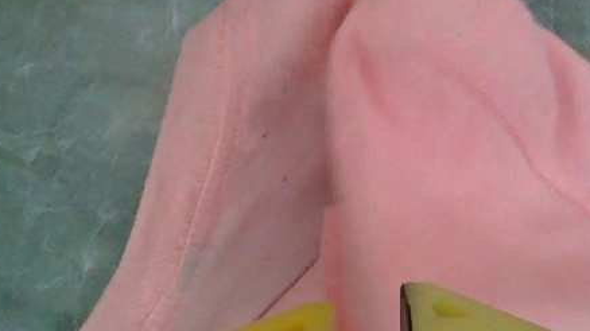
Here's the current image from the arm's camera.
Straight-line range from the fingertips to the pink cloth seen at [476, 143]: 0.09 meters.
